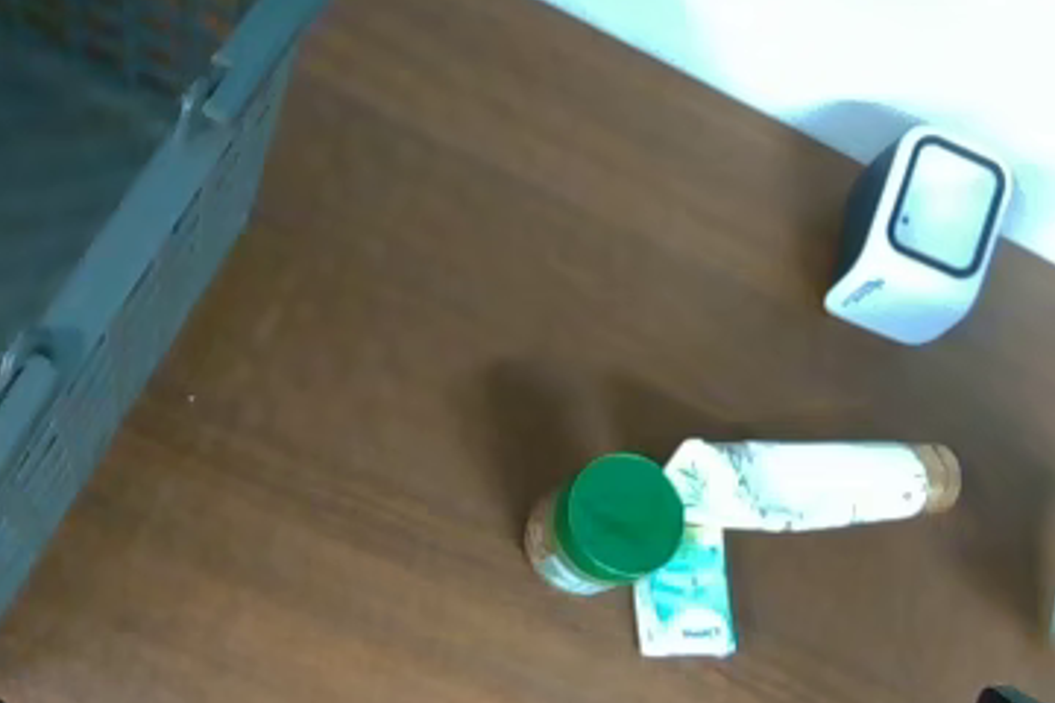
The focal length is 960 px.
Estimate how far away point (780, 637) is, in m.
0.593
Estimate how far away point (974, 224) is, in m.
0.645
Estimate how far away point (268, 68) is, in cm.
30.6
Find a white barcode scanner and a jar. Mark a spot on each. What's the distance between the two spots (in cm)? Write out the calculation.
White barcode scanner: pixel (930, 194), depth ~ 64.1 cm
Jar: pixel (605, 525), depth ~ 50.0 cm
Difference in the image plane ~ 31.3 cm
Depth difference = 64.1 - 50.0 = 14.1 cm
Total distance = sqrt(difference in the image plane**2 + depth difference**2) = sqrt(31.3**2 + 14.1**2) = 34.3 cm
